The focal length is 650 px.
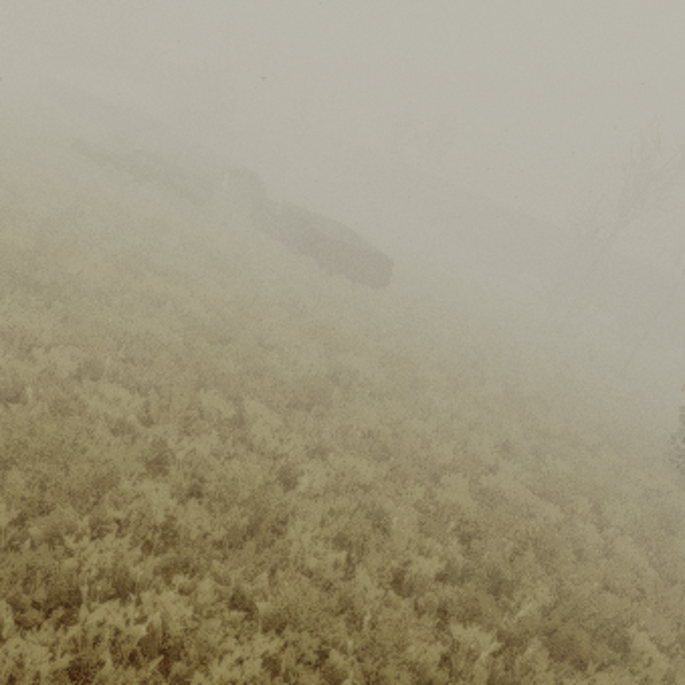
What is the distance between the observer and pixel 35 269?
10.9m

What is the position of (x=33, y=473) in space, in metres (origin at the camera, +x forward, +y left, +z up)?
(6.17, 2.81, -1.25)

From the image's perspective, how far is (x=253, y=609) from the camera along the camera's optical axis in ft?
19.2

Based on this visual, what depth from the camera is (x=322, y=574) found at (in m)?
6.26

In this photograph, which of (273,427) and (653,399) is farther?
(653,399)

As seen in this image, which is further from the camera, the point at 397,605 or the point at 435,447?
the point at 435,447

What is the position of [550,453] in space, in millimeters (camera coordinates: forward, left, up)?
(12646, -4264, -2298)

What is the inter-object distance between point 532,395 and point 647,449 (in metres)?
3.22

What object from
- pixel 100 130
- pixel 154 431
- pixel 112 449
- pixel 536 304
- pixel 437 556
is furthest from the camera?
pixel 536 304

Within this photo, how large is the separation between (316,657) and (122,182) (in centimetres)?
2122

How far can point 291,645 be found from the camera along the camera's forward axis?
5078 millimetres

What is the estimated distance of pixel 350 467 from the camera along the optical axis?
8.49 meters

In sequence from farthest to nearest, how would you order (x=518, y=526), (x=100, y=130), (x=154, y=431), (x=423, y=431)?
(x=100, y=130) → (x=423, y=431) → (x=518, y=526) → (x=154, y=431)

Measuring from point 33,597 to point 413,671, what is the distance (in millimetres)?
3181

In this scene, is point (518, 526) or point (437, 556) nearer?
point (437, 556)

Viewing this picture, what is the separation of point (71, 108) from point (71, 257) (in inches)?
1177

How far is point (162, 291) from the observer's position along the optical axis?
1307 centimetres

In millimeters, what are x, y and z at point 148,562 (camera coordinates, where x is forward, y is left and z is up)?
(5520, 1629, -1900)

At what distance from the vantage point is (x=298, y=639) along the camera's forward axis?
5154 millimetres

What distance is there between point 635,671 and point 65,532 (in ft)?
19.3

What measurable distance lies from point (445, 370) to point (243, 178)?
55.8ft

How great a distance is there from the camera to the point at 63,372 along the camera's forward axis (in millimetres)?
7998
